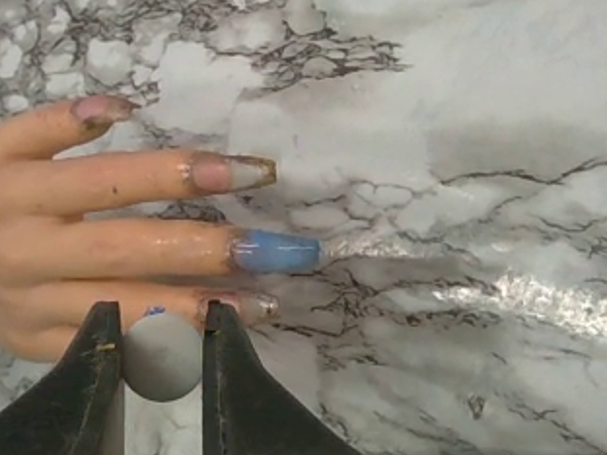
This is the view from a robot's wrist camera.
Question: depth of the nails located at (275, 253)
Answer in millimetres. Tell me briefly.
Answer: Close to 198mm.

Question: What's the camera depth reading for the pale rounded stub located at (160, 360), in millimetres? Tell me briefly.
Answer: Somewhere near 134mm.

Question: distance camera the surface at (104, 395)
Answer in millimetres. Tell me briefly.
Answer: It's about 99mm away.

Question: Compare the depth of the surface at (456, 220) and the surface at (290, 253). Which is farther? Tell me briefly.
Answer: The surface at (456, 220).

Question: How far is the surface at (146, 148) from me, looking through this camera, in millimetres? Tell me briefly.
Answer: Maybe 342mm.

